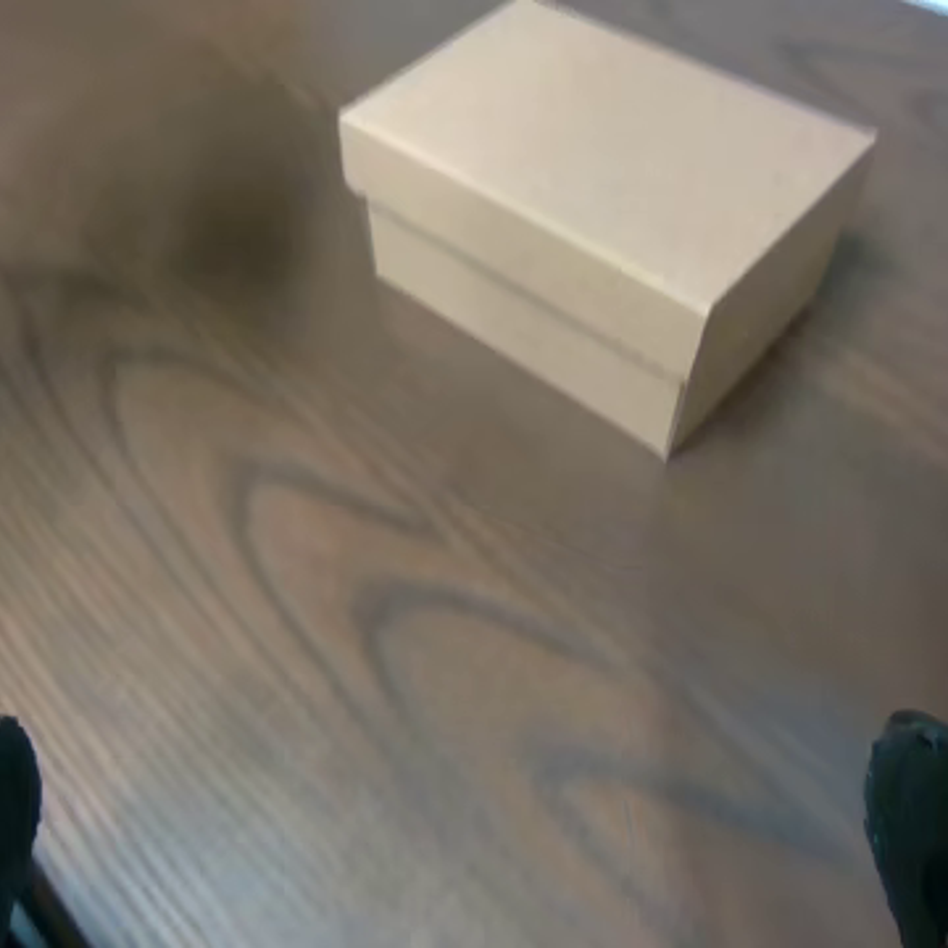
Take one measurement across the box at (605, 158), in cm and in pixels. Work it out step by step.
True size ~ 15.8 cm
Opposite edges: (489, 342), (672, 53)
Apparent size = sqrt((672 - 489)**2 + (342 - 53)**2) = 342 px
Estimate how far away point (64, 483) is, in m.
0.415
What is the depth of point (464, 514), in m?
0.389
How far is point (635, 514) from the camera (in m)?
0.383
